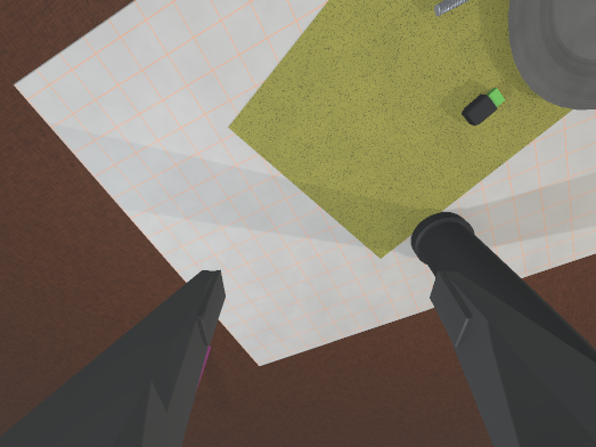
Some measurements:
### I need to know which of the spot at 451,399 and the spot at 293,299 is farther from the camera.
The more distant is the spot at 451,399.

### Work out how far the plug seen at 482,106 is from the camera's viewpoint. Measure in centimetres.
Depth: 31.8 cm.

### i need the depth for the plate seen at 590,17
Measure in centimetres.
The camera is 28.3 cm from the plate seen at 590,17.

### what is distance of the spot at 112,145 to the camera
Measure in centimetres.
The spot at 112,145 sits about 36.8 cm away.

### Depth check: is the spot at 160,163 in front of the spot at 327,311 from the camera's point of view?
yes

